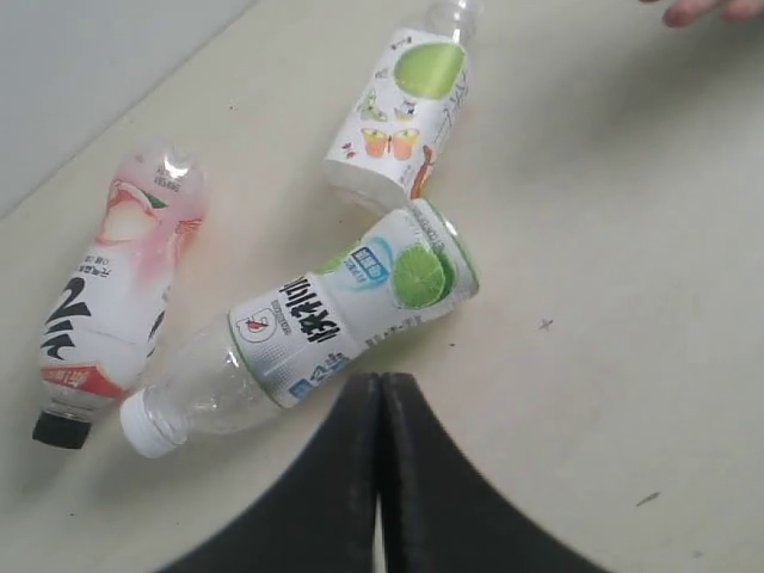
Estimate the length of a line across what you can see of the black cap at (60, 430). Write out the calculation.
Physical size ≈ 1.8 cm
Edge pixels: (57, 447), (64, 418)
Apparent size = √((64 − 57)² + (447 − 418)²) = 30 px
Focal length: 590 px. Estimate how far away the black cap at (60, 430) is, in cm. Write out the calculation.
Distance = focal length × physical size / apparent size = 590 × 1.8 / 30 = 35.4 cm
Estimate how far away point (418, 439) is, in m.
0.089
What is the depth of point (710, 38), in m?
0.411
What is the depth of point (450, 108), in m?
0.398
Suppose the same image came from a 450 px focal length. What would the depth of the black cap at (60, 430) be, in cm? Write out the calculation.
Distance = focal length × physical size / apparent size = 450 × 1.8 / 30 = 27.0 cm
